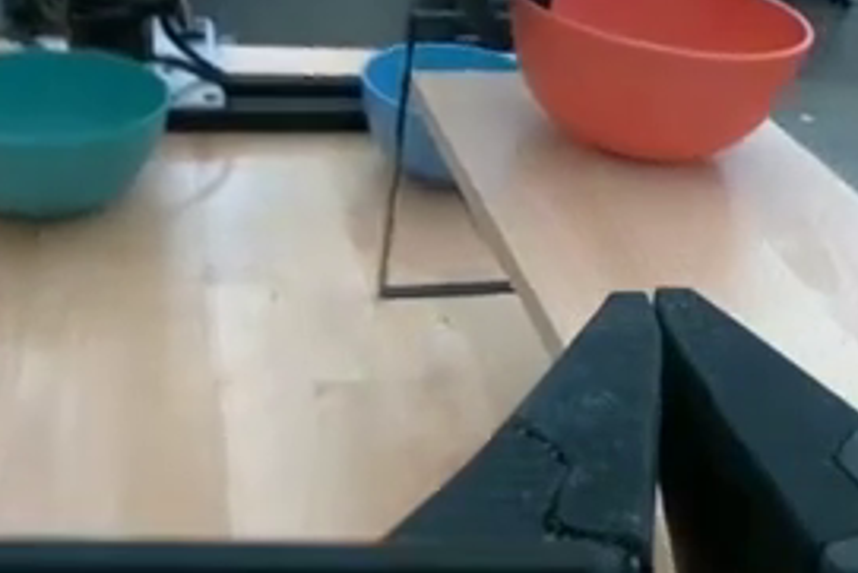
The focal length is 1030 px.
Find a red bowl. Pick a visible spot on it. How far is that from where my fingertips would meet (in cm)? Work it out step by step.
Where the fingertips would meet: pixel (644, 329), depth ≈ 10.9 cm
Red bowl: pixel (663, 87), depth ≈ 44.0 cm
Forward = object depth - fingertip depth = 44.0 - 10.9 = 33.1 cm
Right of the fingertips ≈ 4.0 cm
Down from the fingertips ≈ -4.8 cm
Straight-line distance = sqrt(forward^2 + right^2 + down^2) = sqrt(33.1^2 + 4.0^2 + (-4.8)^2) = 33.7 cm
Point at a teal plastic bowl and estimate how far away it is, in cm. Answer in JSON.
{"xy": [68, 153], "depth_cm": 59.2}
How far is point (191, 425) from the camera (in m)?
0.495
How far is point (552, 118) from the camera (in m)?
0.483
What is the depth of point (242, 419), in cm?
50.5
